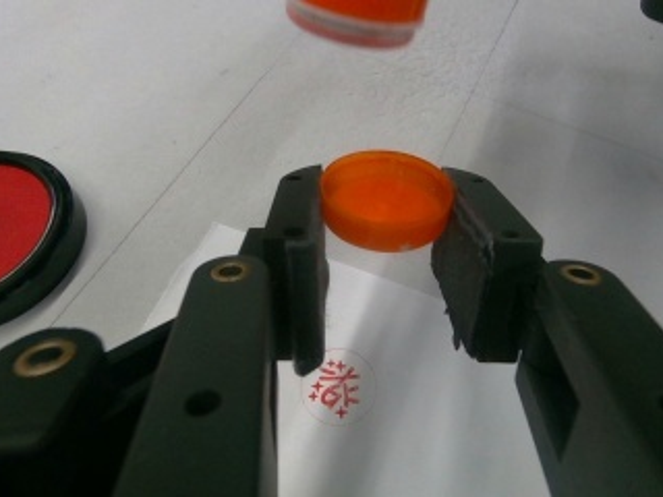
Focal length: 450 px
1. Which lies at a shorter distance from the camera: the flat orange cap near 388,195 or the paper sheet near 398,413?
The flat orange cap.
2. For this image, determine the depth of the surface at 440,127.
19.9 centimeters.
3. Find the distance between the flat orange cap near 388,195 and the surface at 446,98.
14.6 centimeters.
